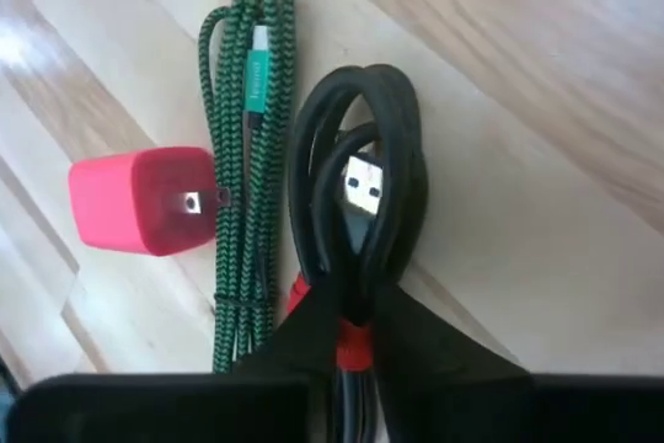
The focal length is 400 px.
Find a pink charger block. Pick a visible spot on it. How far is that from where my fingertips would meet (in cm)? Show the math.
Where the fingertips would meet: pixel (353, 291), depth ≈ 10.9 cm
Pink charger block: pixel (154, 225), depth ≈ 11.9 cm
Forward = object depth - fingertip depth = 11.9 - 10.9 = 1.0 cm
Right of the fingertips ≈ -5.8 cm
Down from the fingertips ≈ -1.8 cm
Total distance = sqrt(forward^2 + right^2 + down^2) = sqrt(1.0^2 + (-5.8)^2 + (-1.8)^2) = 6.2 cm
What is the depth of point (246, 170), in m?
0.121
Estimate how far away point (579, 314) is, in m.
0.076
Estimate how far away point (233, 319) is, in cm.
13.1
